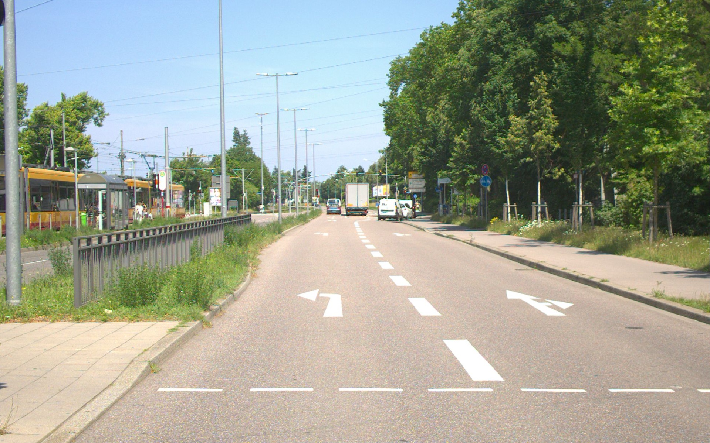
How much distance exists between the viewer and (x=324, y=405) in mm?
9275

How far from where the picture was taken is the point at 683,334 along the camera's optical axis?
46.9 ft

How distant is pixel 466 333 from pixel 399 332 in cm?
76

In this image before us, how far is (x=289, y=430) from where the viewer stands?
8.32 metres

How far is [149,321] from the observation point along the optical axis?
14500 millimetres

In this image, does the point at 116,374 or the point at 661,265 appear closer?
the point at 116,374

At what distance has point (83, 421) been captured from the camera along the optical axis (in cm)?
844

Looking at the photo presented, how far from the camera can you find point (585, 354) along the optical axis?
12321 millimetres

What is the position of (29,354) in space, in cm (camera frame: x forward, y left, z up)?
(1155, 295, -124)

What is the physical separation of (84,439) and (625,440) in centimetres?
340

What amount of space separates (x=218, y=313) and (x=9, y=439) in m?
7.92

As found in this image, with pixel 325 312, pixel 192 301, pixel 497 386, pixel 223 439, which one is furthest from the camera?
pixel 325 312

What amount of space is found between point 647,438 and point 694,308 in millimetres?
9038

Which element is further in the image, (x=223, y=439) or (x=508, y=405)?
(x=508, y=405)

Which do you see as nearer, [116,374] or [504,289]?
[116,374]

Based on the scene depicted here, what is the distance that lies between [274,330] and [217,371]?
3.54 metres

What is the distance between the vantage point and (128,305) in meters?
15.6

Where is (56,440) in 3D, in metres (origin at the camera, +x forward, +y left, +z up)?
(7.73, 1.81, -1.36)

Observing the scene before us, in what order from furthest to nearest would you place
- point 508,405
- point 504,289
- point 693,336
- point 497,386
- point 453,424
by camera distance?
1. point 504,289
2. point 693,336
3. point 497,386
4. point 508,405
5. point 453,424

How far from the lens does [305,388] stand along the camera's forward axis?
10.2 m

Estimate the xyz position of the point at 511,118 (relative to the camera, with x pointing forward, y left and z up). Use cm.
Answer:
(5886, -741, 455)

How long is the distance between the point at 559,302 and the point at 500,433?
10.7m

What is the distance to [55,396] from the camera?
30.7ft
